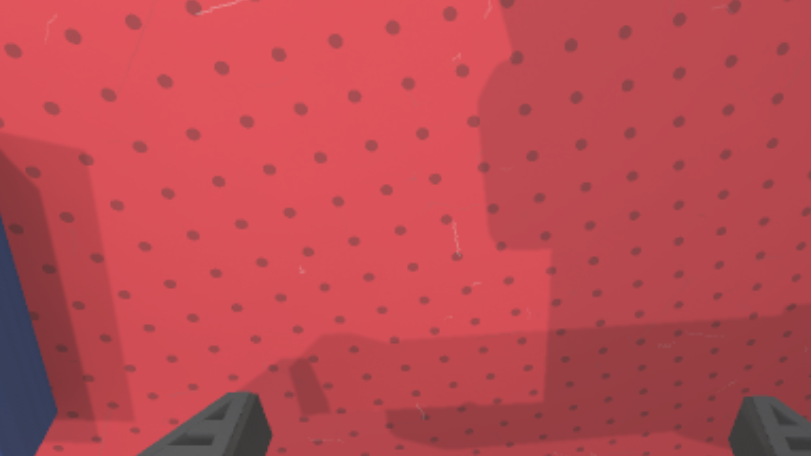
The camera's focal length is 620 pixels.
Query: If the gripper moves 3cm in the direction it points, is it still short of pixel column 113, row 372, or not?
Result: no
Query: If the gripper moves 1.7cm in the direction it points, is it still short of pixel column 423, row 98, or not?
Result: yes
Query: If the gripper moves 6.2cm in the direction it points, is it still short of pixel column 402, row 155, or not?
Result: no
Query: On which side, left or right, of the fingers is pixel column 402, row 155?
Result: I'm going with left.
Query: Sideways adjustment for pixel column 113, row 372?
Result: Close to 0.094m to the left.
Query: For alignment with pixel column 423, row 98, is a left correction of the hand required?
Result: yes
